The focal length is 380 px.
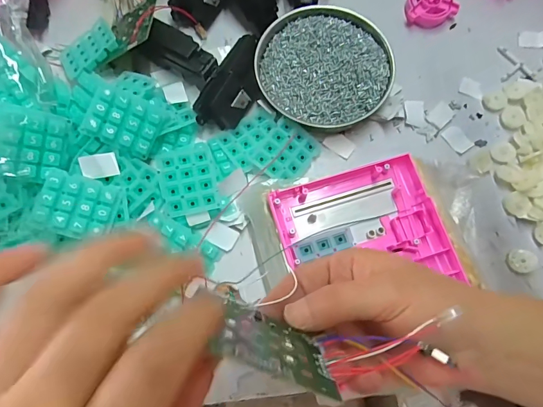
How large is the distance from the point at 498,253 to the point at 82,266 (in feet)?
1.174

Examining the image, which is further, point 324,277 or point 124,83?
point 124,83

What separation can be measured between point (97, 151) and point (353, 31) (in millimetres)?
280

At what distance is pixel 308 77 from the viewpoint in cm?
40.1

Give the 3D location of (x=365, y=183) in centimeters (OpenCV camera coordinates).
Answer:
(8.4, -1.7, 34.2)

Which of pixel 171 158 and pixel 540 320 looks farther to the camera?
pixel 171 158

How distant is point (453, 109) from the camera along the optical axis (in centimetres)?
40.1

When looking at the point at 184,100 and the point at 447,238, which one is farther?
the point at 184,100

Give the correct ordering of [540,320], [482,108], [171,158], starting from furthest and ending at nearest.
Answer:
[482,108] → [171,158] → [540,320]

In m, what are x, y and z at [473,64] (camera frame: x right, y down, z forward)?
(0.220, -0.151, 0.420)

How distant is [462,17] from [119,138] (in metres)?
0.387

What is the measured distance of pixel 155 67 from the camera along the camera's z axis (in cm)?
41.1

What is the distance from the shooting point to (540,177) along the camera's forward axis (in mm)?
367

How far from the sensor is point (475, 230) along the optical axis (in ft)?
1.181

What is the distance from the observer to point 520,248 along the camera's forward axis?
0.358m

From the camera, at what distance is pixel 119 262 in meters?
0.145

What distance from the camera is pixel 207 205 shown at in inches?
13.61

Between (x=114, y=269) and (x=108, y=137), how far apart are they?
8.80 inches

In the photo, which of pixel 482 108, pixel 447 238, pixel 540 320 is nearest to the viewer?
pixel 540 320

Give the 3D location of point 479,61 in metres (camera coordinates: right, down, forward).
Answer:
(0.227, -0.155, 0.420)

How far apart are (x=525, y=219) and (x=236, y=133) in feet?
0.956

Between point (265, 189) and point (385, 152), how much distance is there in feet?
0.436

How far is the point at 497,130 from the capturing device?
393 millimetres
